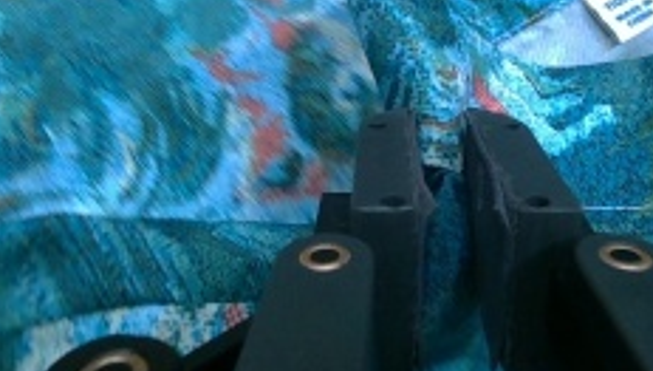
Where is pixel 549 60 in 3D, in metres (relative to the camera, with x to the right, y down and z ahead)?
(0.048, -0.026, 0.126)

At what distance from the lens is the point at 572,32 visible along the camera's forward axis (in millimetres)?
126

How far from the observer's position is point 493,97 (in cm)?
11.1

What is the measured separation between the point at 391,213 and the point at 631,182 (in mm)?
51

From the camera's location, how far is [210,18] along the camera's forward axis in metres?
0.168

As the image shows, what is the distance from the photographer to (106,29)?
0.540ft

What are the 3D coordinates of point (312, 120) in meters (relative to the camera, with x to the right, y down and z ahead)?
(-0.003, -0.017, 0.157)

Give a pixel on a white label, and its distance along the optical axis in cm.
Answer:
(628, 7), 12.3 cm

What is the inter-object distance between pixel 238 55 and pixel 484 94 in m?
0.077

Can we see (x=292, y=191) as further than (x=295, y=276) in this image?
Yes

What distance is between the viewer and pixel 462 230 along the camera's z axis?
0.096m

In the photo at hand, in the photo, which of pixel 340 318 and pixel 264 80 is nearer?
pixel 340 318

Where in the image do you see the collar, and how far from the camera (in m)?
(569,29), 0.126 m

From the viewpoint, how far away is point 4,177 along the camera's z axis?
14.5cm

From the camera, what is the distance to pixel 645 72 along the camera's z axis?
0.119m

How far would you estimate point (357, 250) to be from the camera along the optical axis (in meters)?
0.073

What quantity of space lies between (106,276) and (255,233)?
3.1cm

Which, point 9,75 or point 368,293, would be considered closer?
point 368,293

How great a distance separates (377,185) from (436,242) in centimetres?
2.0
